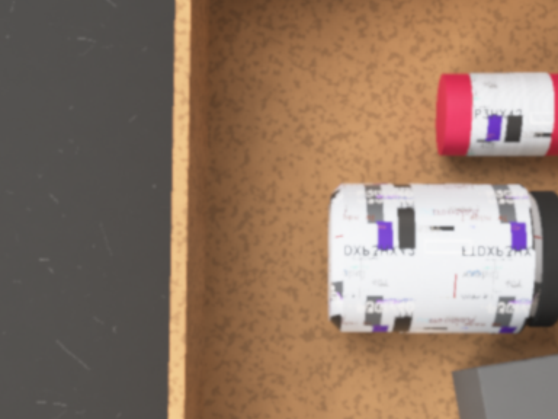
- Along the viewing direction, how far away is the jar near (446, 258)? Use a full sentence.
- In camera coordinates, the jar near (446, 258) has a depth of 22.1 in.
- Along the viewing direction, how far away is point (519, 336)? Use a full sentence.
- In camera coordinates, point (519, 336) has a depth of 25.1 in.
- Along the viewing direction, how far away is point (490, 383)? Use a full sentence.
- In camera coordinates, point (490, 383) has a depth of 21.3 in.
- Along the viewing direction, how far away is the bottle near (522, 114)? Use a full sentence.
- In camera coordinates, the bottle near (522, 114) has a depth of 24.1 in.
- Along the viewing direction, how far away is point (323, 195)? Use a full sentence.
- In camera coordinates, point (323, 195) has a depth of 25.8 in.
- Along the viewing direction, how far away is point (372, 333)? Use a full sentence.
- In camera coordinates, point (372, 333) has a depth of 25.2 in.
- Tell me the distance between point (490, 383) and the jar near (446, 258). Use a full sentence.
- Measured point to point, point (490, 383) and the jar near (446, 258) are 2.8 in apart.
